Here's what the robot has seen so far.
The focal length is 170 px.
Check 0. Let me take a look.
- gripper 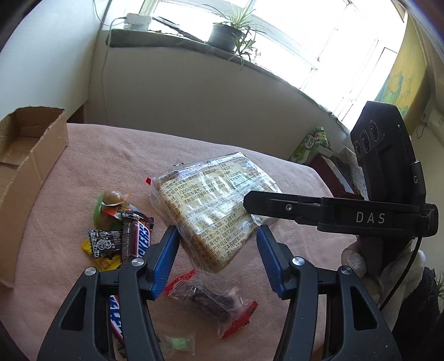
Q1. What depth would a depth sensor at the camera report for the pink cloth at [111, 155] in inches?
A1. ~8.7 inches

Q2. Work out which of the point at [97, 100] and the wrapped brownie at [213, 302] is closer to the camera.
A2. the wrapped brownie at [213, 302]

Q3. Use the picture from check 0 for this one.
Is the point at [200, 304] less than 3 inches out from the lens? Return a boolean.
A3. false

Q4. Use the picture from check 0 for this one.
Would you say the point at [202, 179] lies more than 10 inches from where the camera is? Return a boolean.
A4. false

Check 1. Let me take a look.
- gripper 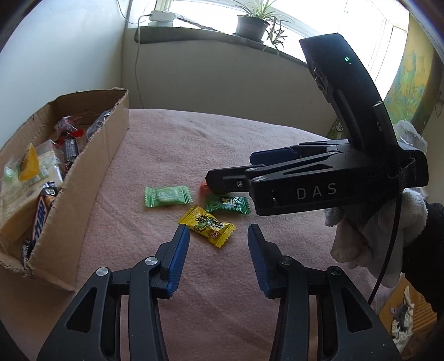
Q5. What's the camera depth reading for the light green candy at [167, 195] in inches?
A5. ~6.4 inches

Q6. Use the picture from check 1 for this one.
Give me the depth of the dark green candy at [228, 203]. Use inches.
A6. ~6.8 inches

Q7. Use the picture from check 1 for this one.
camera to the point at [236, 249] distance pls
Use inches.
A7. ~5.7 inches

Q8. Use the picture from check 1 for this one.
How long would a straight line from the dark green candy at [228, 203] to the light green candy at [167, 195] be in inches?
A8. ~2.4 inches

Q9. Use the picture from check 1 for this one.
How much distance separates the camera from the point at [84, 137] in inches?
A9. ~7.6 inches

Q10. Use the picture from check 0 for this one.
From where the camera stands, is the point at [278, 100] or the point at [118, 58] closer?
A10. the point at [118, 58]

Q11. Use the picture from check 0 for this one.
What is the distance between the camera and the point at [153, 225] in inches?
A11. ~7.2 inches

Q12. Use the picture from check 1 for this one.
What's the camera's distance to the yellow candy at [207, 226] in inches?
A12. ~5.9 inches

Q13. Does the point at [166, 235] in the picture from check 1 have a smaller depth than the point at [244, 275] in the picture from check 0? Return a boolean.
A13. true

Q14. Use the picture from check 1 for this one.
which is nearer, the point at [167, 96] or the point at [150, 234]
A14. the point at [150, 234]

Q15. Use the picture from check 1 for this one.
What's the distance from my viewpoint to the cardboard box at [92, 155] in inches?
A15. ~4.7 inches

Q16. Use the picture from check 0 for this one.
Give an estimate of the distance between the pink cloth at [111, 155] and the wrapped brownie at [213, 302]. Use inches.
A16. ~9.3 inches

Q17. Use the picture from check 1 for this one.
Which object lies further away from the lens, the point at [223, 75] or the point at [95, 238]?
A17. the point at [223, 75]

